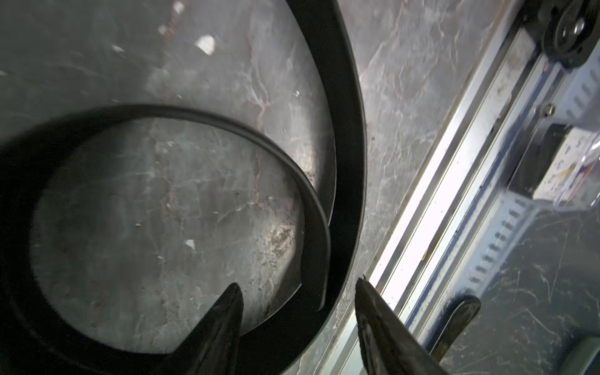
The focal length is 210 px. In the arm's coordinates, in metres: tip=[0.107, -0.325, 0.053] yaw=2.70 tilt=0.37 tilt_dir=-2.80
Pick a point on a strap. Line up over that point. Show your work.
Strap: pixel (347, 162)
Where the gripper would land: (282, 251)
Error right in the image ≈ 0.039 m
Error up in the image ≈ 0.054 m
Image right, in the arm's axes = (cos(yaw), sin(yaw)) = (cos(2.70), sin(2.70)) = (-0.904, 0.427)
Image up, in the arm's axes = (-sin(yaw), cos(yaw)) = (-0.427, -0.904)
Move = error right × image right + error up × image up = 0.039 × (-0.904, 0.427) + 0.054 × (-0.427, -0.904) = (-0.058, -0.032) m
Target = tip + move = (0.107, -0.325) + (-0.058, -0.032) = (0.049, -0.357) m
Length of the move = √((-0.058)² + (-0.032)²) = 0.066 m
Already lined up (within 0.02 m)? 0.066 ≥ 0.02, so no
